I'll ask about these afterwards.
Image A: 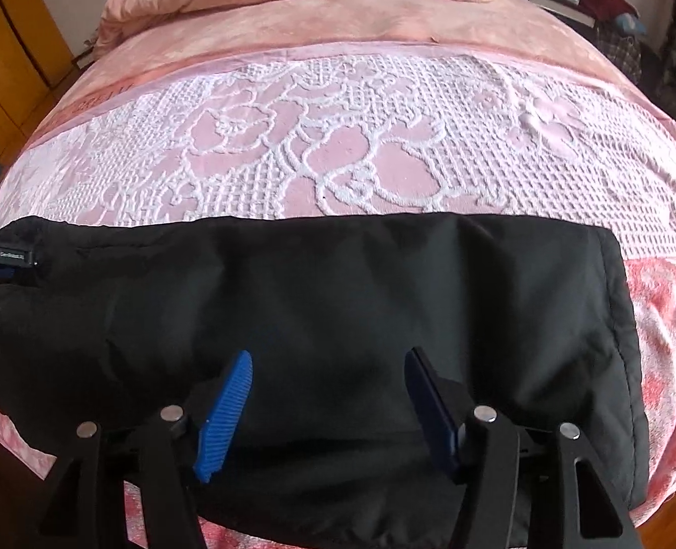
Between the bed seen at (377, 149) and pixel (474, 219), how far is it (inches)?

About 4.5 inches, straight-line.

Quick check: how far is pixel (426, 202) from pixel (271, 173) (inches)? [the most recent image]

Just about 5.0 inches.

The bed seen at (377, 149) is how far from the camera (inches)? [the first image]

Maybe 9.6 inches.

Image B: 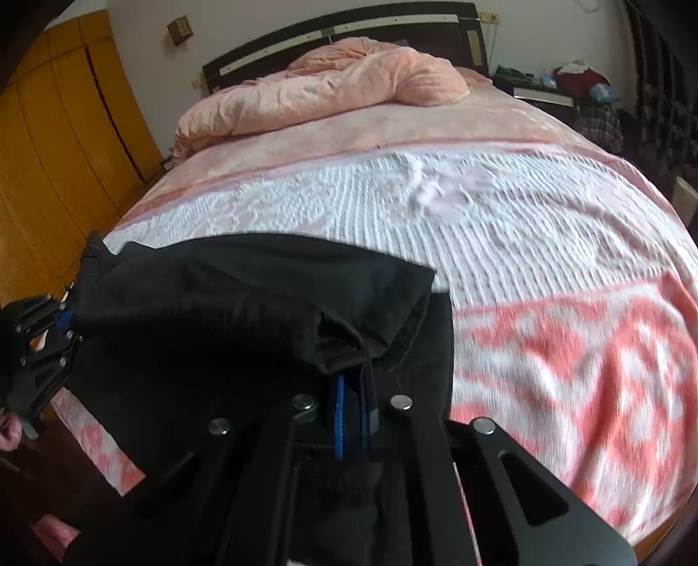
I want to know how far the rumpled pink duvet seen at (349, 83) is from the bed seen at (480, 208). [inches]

About 28.3 inches, straight-line.

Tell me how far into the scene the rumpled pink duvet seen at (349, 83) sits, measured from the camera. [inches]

27.1 inches.

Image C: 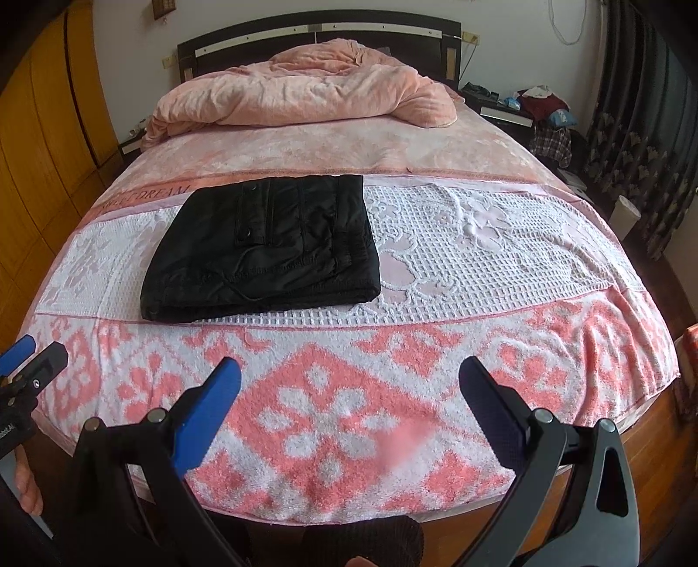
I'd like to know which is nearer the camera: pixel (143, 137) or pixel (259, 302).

Pixel (259, 302) sits closer.

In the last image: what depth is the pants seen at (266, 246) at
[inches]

12.7 inches, roughly.

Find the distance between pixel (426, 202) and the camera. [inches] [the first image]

I'd estimate 8.5 inches.

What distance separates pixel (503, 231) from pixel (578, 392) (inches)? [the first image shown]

approx 4.0 inches

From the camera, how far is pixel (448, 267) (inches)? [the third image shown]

The camera is 15.1 inches from pixel (448, 267).

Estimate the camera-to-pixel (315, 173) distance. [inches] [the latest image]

I'd estimate 22.5 inches.

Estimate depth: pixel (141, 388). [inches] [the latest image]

About 10.6 inches from the camera.

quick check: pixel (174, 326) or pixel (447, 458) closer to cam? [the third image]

The nearer one is pixel (447, 458).

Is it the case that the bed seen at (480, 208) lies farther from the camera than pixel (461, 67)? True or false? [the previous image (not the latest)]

false

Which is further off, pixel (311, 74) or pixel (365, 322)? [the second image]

pixel (311, 74)

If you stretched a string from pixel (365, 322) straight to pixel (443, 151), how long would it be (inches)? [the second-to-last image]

I get 14.3 inches.

